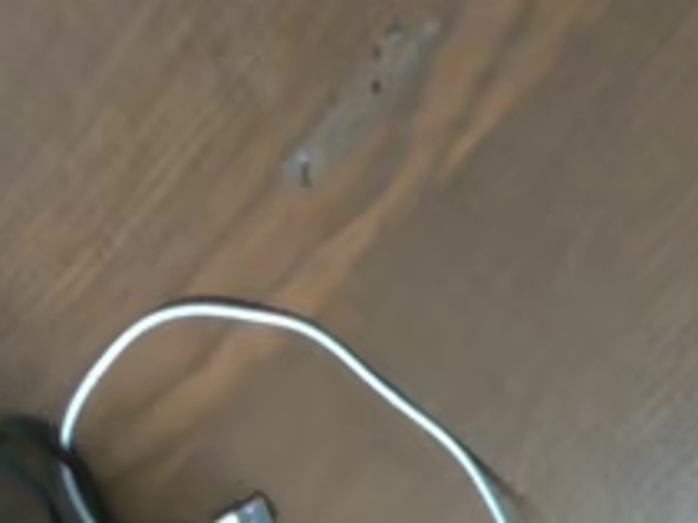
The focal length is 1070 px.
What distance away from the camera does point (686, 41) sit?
0.359 m

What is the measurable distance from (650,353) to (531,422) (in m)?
0.051

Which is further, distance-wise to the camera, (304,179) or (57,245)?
(57,245)

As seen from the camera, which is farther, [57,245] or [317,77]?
[57,245]

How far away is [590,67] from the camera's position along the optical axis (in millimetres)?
374

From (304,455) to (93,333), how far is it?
101mm

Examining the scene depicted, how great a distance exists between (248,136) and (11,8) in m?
0.117

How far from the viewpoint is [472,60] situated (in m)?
0.393

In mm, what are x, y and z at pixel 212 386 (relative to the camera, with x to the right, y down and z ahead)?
(-50, 49, 442)

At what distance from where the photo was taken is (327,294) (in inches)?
16.53

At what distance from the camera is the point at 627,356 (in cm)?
37.1

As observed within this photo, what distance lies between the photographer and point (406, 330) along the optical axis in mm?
407

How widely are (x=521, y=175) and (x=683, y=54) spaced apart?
72 mm

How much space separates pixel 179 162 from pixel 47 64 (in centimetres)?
7.1

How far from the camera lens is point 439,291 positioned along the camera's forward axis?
1.314 ft

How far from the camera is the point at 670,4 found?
36.1 cm

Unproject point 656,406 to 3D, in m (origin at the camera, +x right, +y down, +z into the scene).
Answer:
(0.108, 0.052, 0.367)

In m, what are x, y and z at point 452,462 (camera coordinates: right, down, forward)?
(0.039, 0.075, 0.400)

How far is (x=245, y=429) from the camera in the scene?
43.6 centimetres

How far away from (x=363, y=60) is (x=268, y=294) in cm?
9.6
